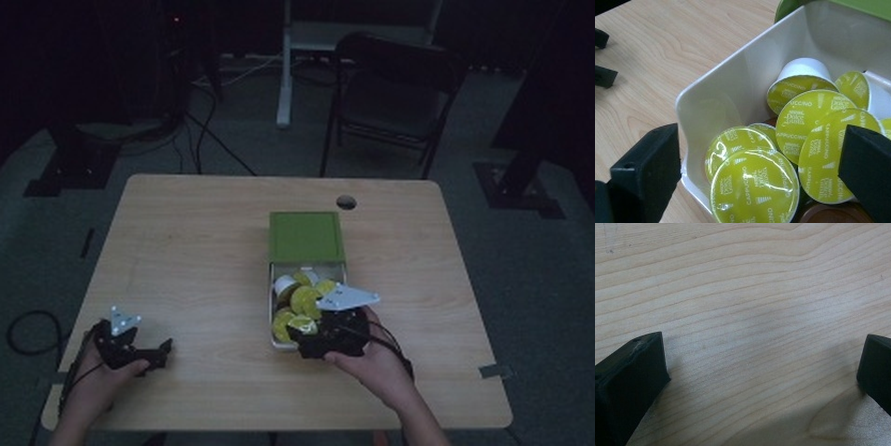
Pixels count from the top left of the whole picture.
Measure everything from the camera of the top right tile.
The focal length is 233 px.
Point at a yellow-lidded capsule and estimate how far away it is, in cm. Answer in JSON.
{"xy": [753, 195], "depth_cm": 13.0}
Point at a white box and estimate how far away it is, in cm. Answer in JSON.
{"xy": [724, 102], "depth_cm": 16.0}
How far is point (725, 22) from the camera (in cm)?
36.5
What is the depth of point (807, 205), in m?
0.125
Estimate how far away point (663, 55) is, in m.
0.328
